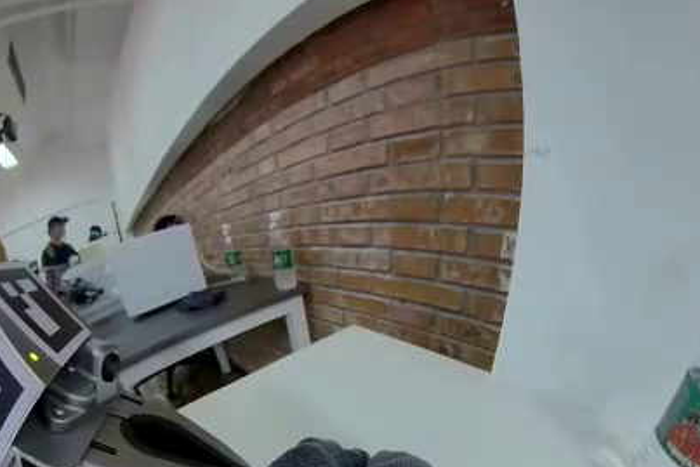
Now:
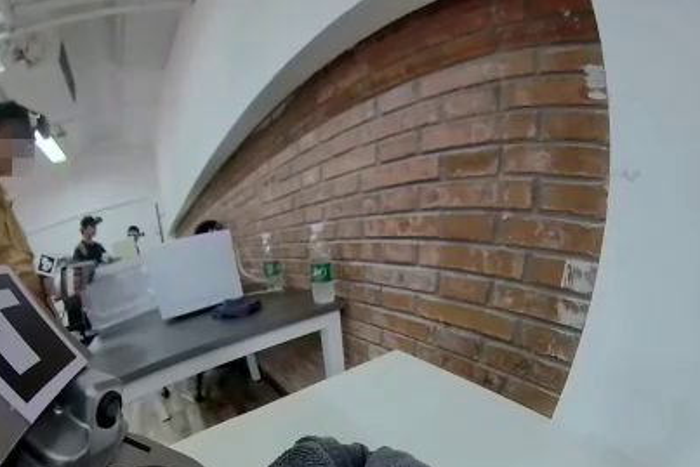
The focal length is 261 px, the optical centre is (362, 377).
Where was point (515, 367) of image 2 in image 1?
[465, 334]
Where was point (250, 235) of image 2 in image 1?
[211, 227]
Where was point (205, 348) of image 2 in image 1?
[174, 339]
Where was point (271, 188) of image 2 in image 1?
[229, 179]
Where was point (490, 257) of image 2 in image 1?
[436, 235]
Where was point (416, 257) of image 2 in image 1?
[369, 239]
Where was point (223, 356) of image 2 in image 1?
[191, 347]
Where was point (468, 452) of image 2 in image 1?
[414, 403]
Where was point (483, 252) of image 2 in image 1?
[430, 231]
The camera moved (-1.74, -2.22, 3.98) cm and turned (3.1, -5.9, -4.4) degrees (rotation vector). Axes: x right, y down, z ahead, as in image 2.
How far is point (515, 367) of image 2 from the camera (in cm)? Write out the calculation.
Same point in image 1: (465, 334)
Lens distortion: too large to triangulate
Depth by eye ~ 44.6 cm
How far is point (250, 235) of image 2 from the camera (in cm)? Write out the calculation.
Same point in image 1: (211, 227)
Lens distortion: too large to triangulate
Depth by eye ~ 104.8 cm
